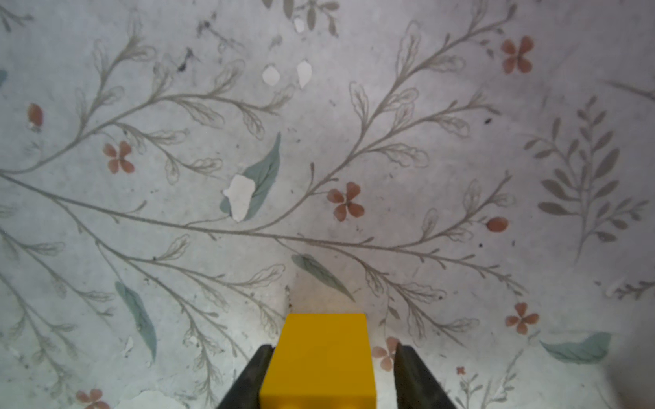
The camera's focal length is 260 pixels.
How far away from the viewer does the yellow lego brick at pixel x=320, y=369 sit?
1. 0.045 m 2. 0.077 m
2. 0.077 m
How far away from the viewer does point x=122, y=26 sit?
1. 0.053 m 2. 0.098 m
2. 0.098 m
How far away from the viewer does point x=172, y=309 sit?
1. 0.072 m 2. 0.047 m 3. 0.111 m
3. 0.111 m
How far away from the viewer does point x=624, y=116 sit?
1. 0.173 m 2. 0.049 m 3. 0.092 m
3. 0.092 m
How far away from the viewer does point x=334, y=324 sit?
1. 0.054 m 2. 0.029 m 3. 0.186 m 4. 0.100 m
4. 0.100 m
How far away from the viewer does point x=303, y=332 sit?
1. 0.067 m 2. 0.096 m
2. 0.096 m
